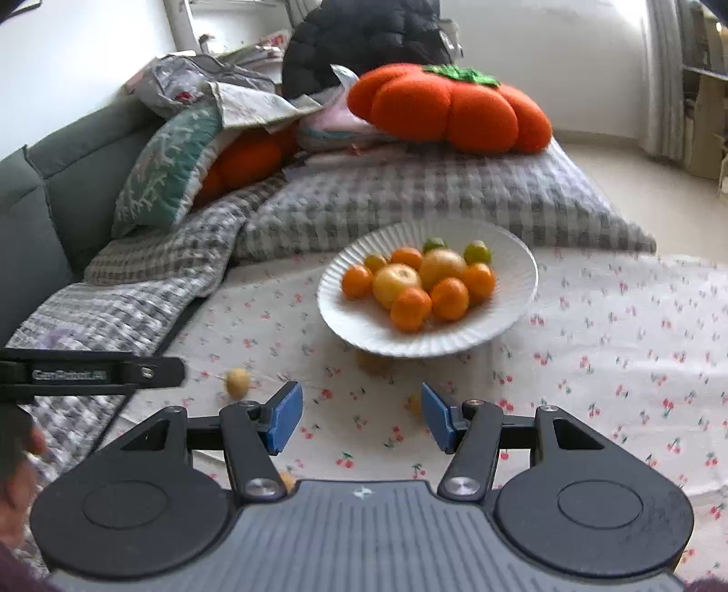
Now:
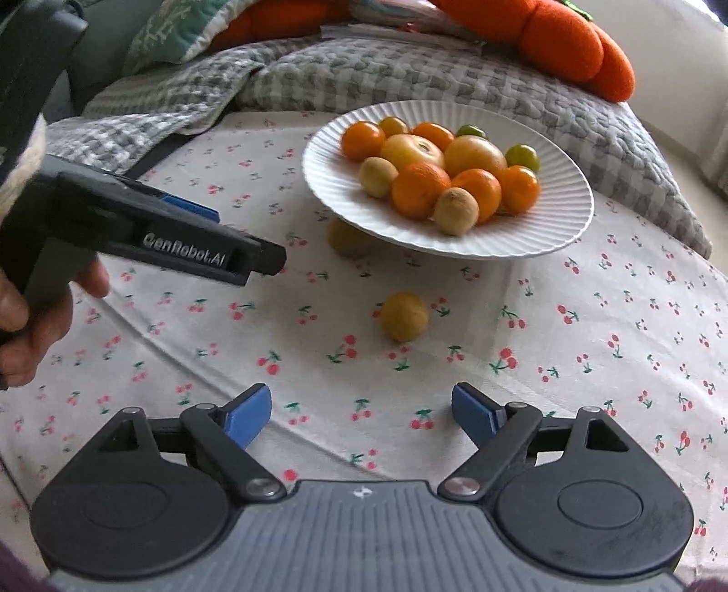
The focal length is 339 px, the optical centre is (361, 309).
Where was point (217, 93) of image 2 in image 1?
[217, 254]
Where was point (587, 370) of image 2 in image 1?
[568, 391]
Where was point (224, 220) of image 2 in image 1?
[269, 367]
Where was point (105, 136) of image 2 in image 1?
[131, 308]
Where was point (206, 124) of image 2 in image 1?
[215, 283]
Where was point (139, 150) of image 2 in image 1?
[169, 318]
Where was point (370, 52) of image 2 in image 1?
[333, 189]
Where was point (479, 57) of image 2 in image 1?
[419, 162]
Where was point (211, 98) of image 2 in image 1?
[213, 259]
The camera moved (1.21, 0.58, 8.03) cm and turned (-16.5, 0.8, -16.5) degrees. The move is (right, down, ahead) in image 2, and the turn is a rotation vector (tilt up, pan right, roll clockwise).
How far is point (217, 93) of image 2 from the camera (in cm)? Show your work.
Same point in image 1: (217, 254)
Lens distortion: too large to triangulate
Estimated depth ~ 33.4 cm
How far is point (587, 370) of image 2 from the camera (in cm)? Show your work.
Same point in image 1: (568, 391)
Lens distortion: too large to triangulate
Estimated depth ~ 16.7 cm
